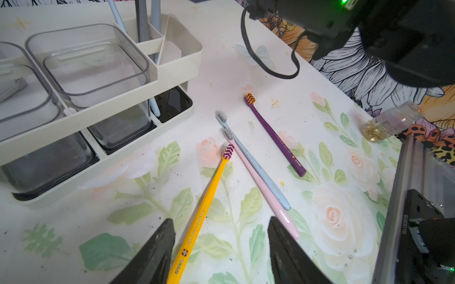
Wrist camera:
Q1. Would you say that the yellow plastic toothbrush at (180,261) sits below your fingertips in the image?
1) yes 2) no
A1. 1

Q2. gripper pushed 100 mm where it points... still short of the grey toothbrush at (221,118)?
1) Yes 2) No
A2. 1

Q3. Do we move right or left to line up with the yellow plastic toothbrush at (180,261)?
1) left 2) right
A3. 1

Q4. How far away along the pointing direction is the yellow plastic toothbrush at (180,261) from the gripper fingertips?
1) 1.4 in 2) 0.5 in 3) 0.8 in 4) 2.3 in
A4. 1

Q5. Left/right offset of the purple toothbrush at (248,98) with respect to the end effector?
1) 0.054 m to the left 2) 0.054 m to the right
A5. 2

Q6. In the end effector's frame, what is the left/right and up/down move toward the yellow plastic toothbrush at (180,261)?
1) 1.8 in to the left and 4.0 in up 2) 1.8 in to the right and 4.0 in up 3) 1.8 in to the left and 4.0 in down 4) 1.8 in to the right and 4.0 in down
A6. 3

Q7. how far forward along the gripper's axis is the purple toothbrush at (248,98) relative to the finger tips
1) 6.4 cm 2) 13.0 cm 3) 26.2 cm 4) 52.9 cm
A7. 3

